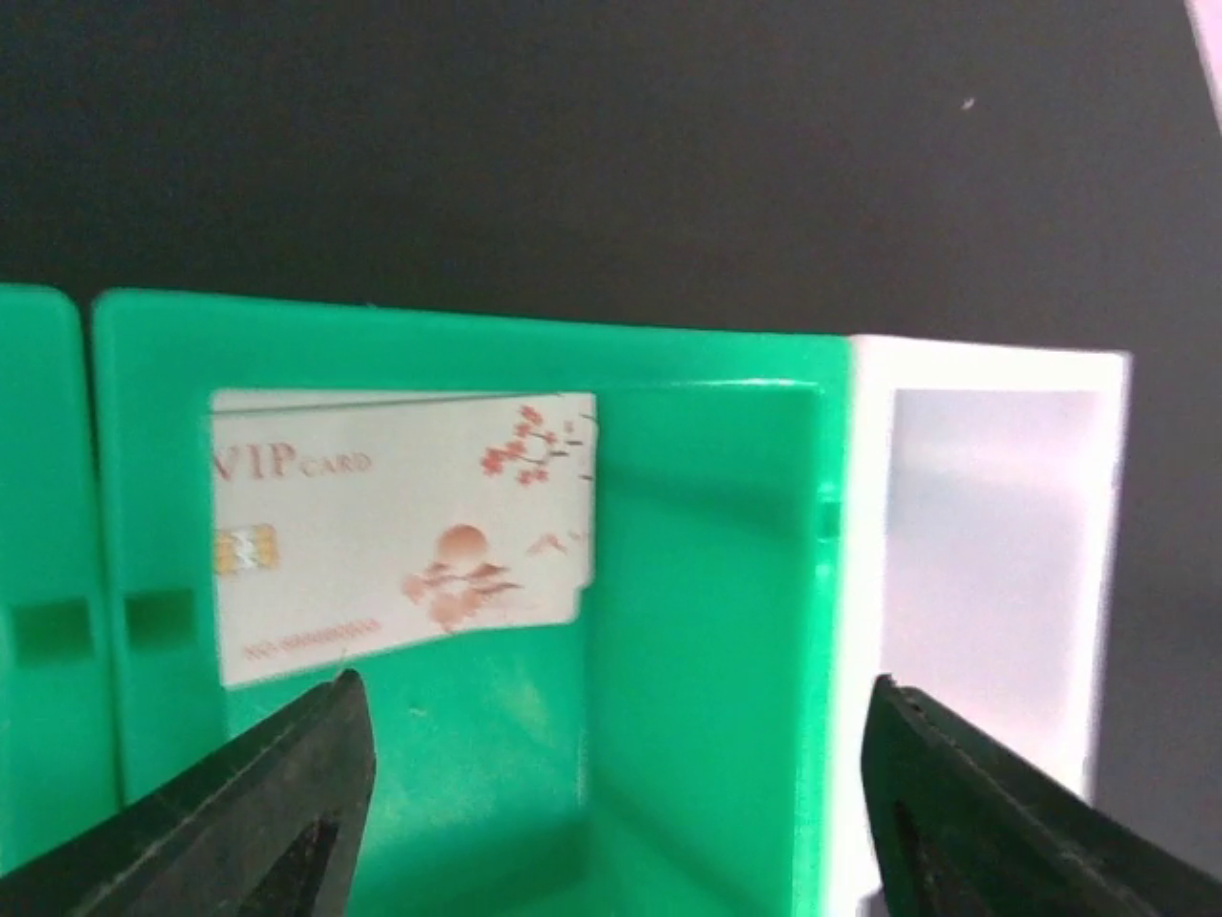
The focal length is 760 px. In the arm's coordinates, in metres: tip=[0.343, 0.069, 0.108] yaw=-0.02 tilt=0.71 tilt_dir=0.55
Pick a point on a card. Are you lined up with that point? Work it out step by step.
Card: at (384, 524)
Going straight down, the gripper lands at: (392, 587)
Error right in the image ≈ -0.001 m
Error up in the image ≈ 0.014 m
Image right, in the arm's axes = (cos(yaw), sin(yaw)) = (cos(-0.02), sin(-0.02)) = (1.000, -0.020)
Image up, in the arm's axes = (-sin(yaw), cos(yaw)) = (0.020, 1.000)
Move = error right · image right + error up · image up = -0.001 · (1.000, -0.020) + 0.014 · (0.020, 1.000) = (-0.001, 0.014) m
New position = tip + move = (0.343, 0.069) + (-0.001, 0.014) = (0.342, 0.083) m
Distance to move = √((-0.001)² + 0.014²) = 0.014 m
Lined up (within 0.02 m)? 0.014 < 0.02, so yes
